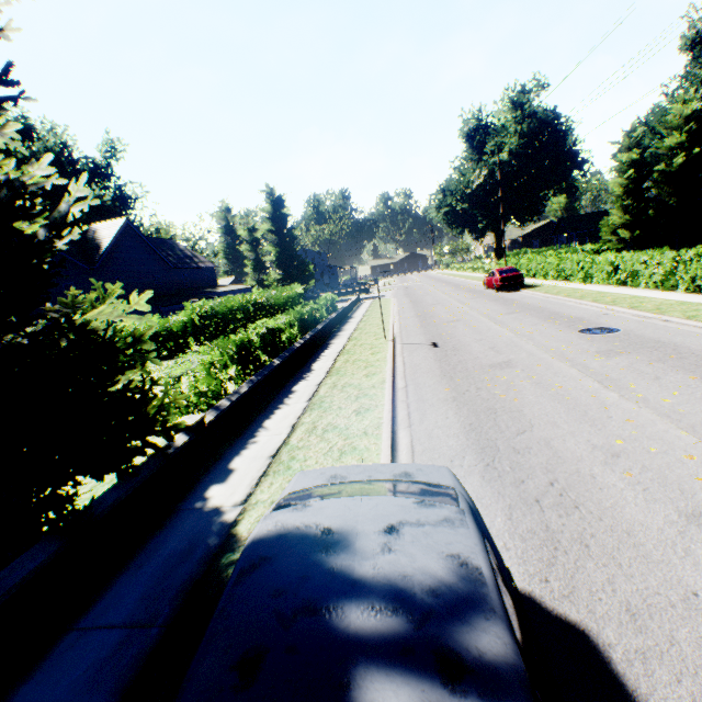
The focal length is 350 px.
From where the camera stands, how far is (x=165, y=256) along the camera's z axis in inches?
1454

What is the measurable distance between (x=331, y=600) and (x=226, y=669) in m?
0.47

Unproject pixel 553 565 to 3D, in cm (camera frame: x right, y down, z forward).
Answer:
(200, 211, 346)

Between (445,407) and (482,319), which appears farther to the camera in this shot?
(482,319)

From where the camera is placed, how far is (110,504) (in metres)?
4.43

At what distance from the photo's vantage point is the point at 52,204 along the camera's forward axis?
41.0 m

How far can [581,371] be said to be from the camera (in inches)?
324

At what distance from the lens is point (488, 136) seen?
49906 mm

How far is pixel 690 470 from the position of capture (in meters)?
4.43

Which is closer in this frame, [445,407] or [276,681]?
[276,681]

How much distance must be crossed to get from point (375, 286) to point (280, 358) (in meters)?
52.0

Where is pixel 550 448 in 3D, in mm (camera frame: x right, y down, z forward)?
(3066, 1495, 5406)

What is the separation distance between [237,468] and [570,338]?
10460 mm

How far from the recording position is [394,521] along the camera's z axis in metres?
2.07

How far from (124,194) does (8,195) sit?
54.3 m

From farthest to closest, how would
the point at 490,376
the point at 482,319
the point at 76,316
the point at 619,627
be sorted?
1. the point at 482,319
2. the point at 490,376
3. the point at 76,316
4. the point at 619,627

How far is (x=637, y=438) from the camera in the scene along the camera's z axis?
528cm

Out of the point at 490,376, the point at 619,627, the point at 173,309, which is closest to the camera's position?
the point at 619,627

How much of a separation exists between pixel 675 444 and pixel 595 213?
180 ft

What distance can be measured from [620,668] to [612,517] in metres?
1.72

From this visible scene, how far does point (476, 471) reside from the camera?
16.9 feet

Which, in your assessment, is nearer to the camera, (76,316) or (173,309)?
(76,316)

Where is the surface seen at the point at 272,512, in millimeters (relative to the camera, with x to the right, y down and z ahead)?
(-528, 1089, 2363)
